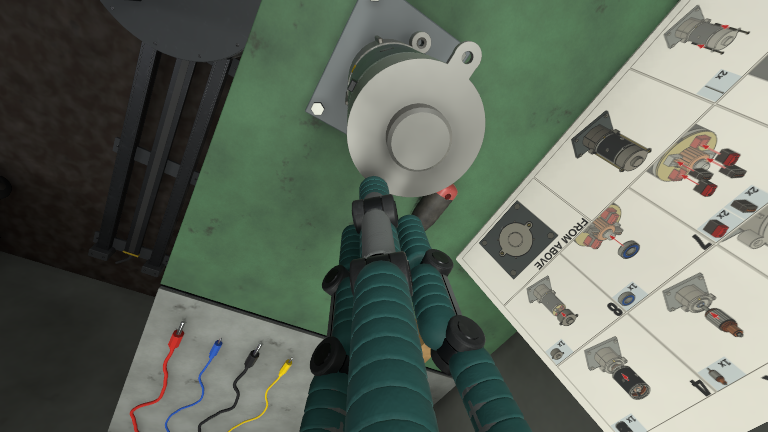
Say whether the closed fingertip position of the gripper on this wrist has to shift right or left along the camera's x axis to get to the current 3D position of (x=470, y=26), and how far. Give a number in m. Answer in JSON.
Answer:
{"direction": "right", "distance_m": 0.091}

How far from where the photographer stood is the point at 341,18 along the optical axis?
0.321 m

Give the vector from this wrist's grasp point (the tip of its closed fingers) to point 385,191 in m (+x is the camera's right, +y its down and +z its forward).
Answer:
(0.003, -0.019, -0.016)

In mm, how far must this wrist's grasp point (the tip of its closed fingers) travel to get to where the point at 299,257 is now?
322

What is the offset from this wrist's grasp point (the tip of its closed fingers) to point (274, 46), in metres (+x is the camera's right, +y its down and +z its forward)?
(-0.110, -0.179, 0.153)

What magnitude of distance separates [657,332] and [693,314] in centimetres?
3.5

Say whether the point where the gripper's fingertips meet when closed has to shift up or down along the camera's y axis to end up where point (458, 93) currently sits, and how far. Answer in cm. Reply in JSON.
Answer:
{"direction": "up", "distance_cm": 7.3}

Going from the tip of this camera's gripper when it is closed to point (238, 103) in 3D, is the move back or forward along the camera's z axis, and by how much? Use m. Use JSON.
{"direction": "forward", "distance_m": 0.178}

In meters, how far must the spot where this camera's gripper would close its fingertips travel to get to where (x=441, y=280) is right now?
0.048

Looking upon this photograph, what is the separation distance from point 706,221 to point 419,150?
1.035 ft

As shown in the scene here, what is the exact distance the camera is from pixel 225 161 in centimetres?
38.6

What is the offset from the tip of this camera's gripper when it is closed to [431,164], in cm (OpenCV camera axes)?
(2.9, -3.6, 0.7)

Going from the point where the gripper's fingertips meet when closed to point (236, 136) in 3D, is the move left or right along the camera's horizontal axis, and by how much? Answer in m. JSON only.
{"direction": "left", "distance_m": 0.168}

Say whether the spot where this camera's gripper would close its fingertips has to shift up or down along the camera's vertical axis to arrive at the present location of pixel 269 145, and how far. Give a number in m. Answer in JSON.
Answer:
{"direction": "up", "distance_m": 0.090}

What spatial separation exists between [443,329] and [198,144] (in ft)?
4.252

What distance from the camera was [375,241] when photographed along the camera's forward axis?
111 millimetres

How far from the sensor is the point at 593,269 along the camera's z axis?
365 mm

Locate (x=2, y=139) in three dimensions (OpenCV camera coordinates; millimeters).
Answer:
(-1350, -271, 1143)

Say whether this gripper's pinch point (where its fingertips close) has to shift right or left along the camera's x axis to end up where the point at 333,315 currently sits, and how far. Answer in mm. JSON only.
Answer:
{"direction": "left", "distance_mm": 20}

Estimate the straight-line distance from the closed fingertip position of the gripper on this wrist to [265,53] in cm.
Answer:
26.2
